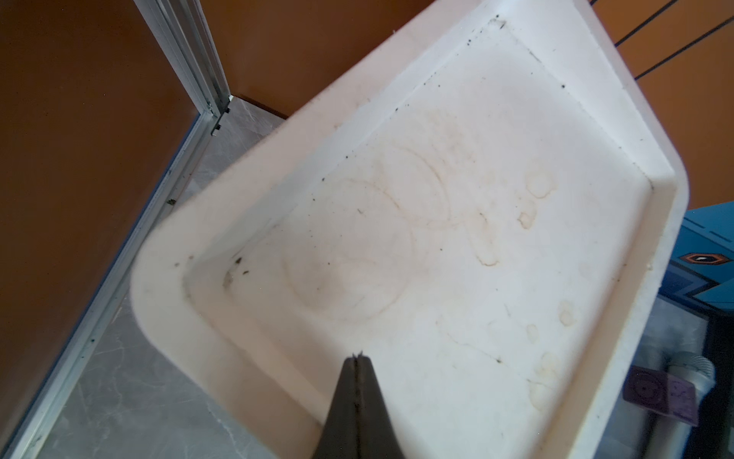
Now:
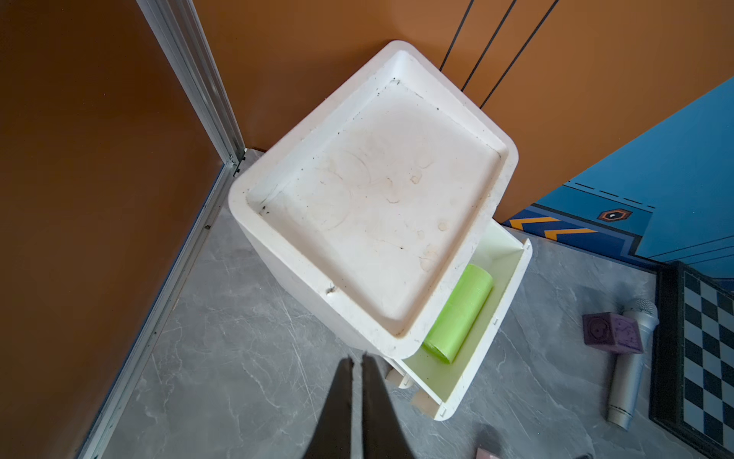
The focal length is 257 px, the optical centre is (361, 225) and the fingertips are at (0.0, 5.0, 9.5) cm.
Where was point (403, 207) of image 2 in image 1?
[505, 275]
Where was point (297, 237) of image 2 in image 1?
[305, 332]
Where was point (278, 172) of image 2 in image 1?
[274, 198]
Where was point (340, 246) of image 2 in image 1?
[388, 356]
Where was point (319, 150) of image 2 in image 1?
[359, 142]
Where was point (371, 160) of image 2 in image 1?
[452, 173]
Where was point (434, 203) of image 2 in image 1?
[555, 269]
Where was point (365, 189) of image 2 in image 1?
[440, 233]
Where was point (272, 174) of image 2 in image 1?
[260, 206]
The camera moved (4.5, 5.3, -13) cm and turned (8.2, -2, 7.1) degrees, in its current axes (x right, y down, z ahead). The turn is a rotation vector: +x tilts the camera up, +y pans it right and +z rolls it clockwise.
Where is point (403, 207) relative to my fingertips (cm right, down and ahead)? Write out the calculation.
In image 1: (505, 275)
Lens distortion: small
With the camera's turn undone = (505, 275) rotated by (-8.2, 2, -7.1) degrees = (530, 296)
Parallax in x = 530 - 403 = 127 px
Pixels from centre = 530 - 361 = 169 px
Depth = (focal length * move right - pixels from centre * move ahead) / parallax = (257 * 4.5 - 169 * (-13)) / 127 = (1156.5 - (-2197)) / 127 = 3353.5 / 127 = 26.4 cm
Right of the camera ≈ 4.4 cm
Down from the camera ≈ -1.7 cm
From the fingertips = (right, down, depth) - fingertips = (4.4, -1.7, 26.4) - (0.0, 5.0, 9.5) = (4.4, -6.7, 16.9) cm
Between the fingers? no
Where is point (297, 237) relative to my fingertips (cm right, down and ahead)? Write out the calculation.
In image 1: (305, 332)
Lens distortion: small
With the camera's turn undone = (305, 332) rotated by (-8.2, 2, -7.1) degrees = (327, 383)
Parallax in y = 383 - 237 = 146 px
Pixels from centre = 383 - 225 = 158 px
Depth = (focal length * move down - pixels from centre * move ahead) / parallax = (257 * 5.3 - 158 * (-13)) / 146 = (1362.1 - (-2054)) / 146 = 3416.1 / 146 = 23.4 cm
Right of the camera = (x - centre x) * depth / focal length = (297 - 361) * 23.4 / 257 = -5.8 cm
Down from the camera = (y - centre y) * depth / focal length = (237 - 225) * 23.4 / 257 = 1.1 cm
From the fingertips = (right, down, depth) - fingertips = (-5.8, 1.1, 23.4) - (0.0, 5.0, 9.5) = (-5.8, -3.9, 13.9) cm
Between the fingers? no
